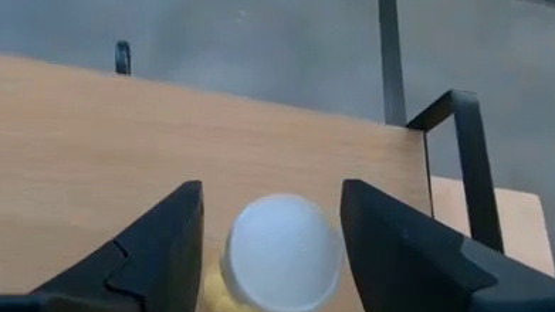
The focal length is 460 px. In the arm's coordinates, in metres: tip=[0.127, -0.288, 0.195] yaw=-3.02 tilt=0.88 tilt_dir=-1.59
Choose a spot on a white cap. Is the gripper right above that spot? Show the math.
White cap: at (320, 254)
Spot straight below the gripper: (280, 198)
Gap right in the picture ≈ 0.007 m
Gap up in the picture ≈ -0.013 m
Picture right, in the arm's axes = (cos(yaw), sin(yaw)) = (cos(-3.02), sin(-3.02)) = (-0.993, -0.121)
Picture up, in the arm's axes = (-sin(yaw), cos(yaw)) = (0.121, -0.993)
Move = gap right × picture right + gap up × picture up = 0.007 × (-0.993, -0.121) + (-0.013) × (0.121, -0.993) = (-0.009, 0.012) m
Target = tip + move = (0.127, -0.288) + (-0.009, 0.012) = (0.118, -0.276) m
Length of the move = √((-0.009)² + 0.012²) = 0.015 m
Lined up (within 0.02 m)? 0.015 < 0.02, so yes
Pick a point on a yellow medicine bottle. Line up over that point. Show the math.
Yellow medicine bottle: at (280, 258)
Spot straight below the gripper: (280, 198)
Gap right in the picture ≈ -0.002 m
Gap up in the picture ≈ -0.015 m
Picture right, in the arm's axes = (cos(yaw), sin(yaw)) = (cos(-3.02), sin(-3.02)) = (-0.993, -0.121)
Picture up, in the arm's axes = (-sin(yaw), cos(yaw)) = (0.121, -0.993)
Move = gap right × picture right + gap up × picture up = -0.002 × (-0.993, -0.121) + (-0.015) × (0.121, -0.993) = (0.000, 0.015) m
Target = tip + move = (0.127, -0.288) + (0.000, 0.015) = (0.127, -0.273) m
Length of the move = √(0.000² + 0.015²) = 0.015 m
Lined up to begin with (within 0.02 m)? 0.015 < 0.02, so yes
